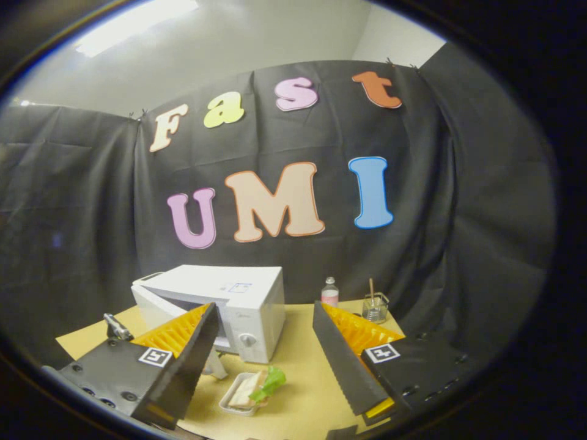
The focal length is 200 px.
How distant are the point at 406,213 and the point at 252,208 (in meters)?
0.61

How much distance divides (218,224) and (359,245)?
567 millimetres

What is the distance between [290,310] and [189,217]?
0.63 m

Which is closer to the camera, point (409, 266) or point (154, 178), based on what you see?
point (409, 266)

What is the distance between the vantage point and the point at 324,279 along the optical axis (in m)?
0.73

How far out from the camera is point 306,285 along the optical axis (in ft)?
2.42

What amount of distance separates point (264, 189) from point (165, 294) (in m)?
0.54

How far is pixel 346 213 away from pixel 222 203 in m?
0.49

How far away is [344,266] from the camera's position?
71.2cm

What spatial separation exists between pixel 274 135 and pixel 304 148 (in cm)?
13.7

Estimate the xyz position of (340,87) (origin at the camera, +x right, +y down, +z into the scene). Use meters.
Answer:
(0.240, -0.667, 0.668)

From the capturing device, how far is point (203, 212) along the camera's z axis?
777 millimetres

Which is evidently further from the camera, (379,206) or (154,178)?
(154,178)

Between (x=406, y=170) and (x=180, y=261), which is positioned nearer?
(x=406, y=170)

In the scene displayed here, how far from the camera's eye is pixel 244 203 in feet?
2.45

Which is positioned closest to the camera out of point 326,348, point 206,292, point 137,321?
point 326,348

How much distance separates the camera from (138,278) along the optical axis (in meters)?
0.84

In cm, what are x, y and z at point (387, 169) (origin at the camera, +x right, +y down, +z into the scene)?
(36.8, -21.7, 66.9)

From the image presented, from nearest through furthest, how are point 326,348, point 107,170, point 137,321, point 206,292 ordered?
point 326,348, point 206,292, point 137,321, point 107,170

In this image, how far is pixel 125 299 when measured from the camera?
71.8 cm

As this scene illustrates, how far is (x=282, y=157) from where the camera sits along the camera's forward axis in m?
0.72

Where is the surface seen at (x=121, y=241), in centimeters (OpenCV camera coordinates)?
(-94.5, 13.0, 77.1)

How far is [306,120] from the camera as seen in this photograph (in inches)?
27.60
